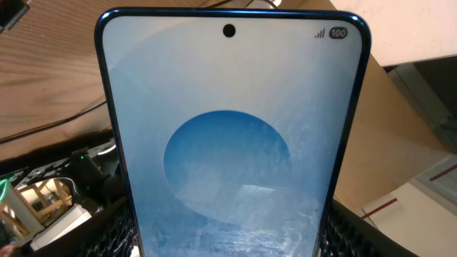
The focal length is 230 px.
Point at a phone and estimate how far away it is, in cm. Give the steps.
Location: (232, 82)
Opposite edges: (114, 131), (348, 134)
Size in the image = √((348 - 114)² + (134 - 131)²) = 234 px
Physical size ≈ 7.2 cm
Depth = focal length · physical size / size in the image = 230 · 7.2 / 234 = 7.1 cm
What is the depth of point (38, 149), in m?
0.40
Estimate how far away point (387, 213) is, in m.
2.81
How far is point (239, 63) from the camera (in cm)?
6.4
